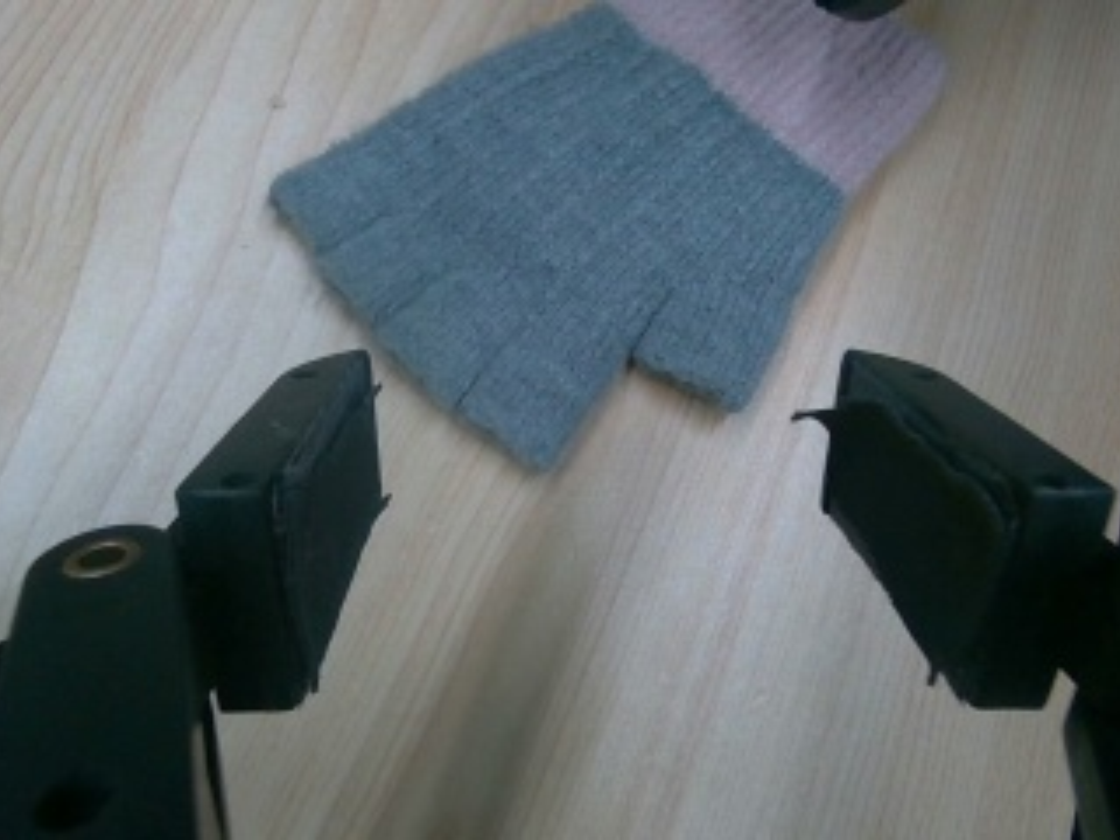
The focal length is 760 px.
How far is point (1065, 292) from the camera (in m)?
0.20
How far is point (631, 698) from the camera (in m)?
0.16
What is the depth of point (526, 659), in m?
0.16
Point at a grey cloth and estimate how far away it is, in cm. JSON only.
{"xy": [565, 225], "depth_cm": 18.4}
